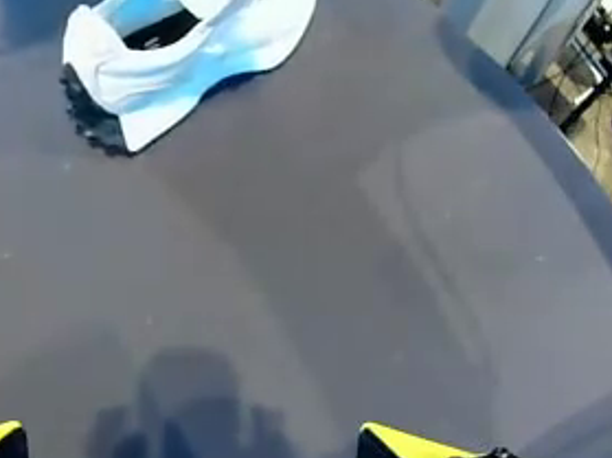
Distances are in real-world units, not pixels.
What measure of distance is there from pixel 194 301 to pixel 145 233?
0.212 ft

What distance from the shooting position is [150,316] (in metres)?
0.308

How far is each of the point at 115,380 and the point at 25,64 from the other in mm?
321

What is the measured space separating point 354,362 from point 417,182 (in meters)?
0.166

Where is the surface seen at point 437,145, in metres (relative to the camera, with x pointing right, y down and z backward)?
(0.126, -0.078, -0.422)

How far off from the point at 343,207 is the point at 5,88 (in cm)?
33.3

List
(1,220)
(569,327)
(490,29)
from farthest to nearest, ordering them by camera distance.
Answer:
(490,29)
(569,327)
(1,220)

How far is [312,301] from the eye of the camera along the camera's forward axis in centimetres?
33.8

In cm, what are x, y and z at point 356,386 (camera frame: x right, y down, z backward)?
(4.0, 11.1, -31.9)

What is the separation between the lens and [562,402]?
349mm

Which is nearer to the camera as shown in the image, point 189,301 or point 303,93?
point 189,301

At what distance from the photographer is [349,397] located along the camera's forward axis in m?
0.315

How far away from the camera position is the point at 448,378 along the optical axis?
336 millimetres

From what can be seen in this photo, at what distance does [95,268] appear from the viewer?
31.4 cm

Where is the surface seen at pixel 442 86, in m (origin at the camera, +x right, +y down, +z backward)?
(0.147, -0.146, -0.456)

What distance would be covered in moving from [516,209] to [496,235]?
0.042 m

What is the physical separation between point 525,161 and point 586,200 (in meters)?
0.091

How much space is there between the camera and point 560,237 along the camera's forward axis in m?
0.414

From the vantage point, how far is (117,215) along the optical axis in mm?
334

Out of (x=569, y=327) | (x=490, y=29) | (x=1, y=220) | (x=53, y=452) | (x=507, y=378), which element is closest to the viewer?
(x=53, y=452)

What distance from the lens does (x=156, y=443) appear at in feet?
0.901

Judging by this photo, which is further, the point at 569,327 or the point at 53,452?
the point at 569,327

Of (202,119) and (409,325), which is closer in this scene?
(409,325)
